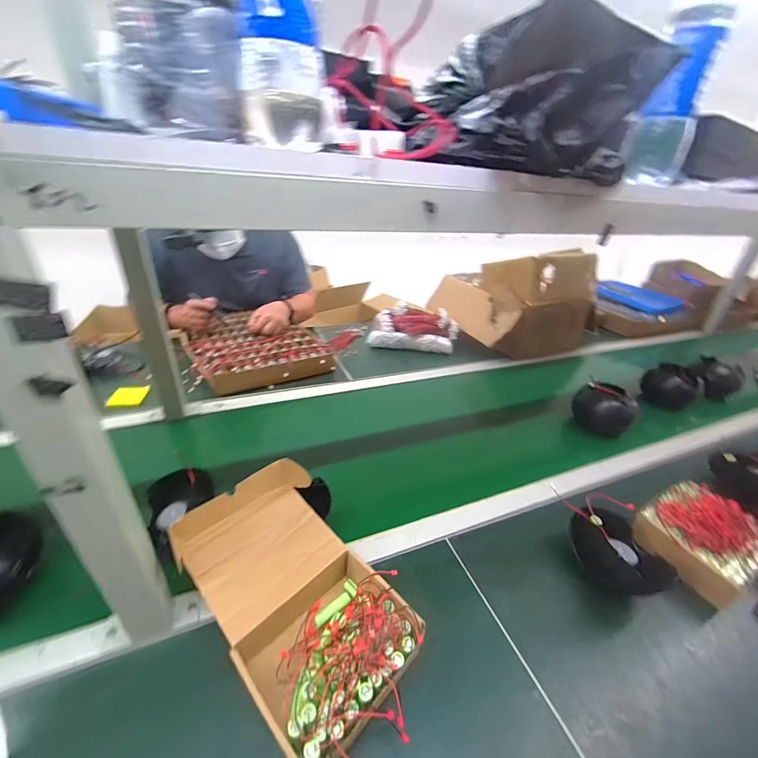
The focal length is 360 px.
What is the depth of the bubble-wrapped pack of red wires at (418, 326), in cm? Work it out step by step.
Edges: (372, 324), (458, 332)
Real size ~ 28.8 cm
Size in the image = sqrt((458 - 372)**2 + (332 - 324)**2) = 86 px
Depth = focal length * real size / size in the image = 360 * 28.8 / 86 = 120.6 cm
